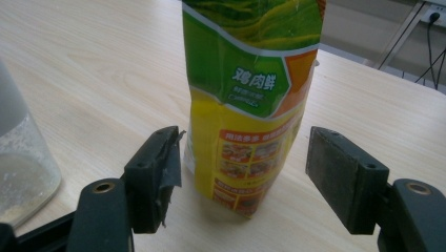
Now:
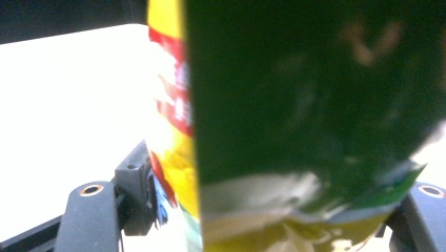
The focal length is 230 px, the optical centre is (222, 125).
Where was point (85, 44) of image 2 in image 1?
out of view
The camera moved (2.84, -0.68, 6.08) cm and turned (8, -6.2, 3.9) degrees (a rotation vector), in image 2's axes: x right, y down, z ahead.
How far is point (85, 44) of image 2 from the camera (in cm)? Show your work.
Match in image 1: out of view, so can't triangulate
Estimated depth ≈ 47.8 cm
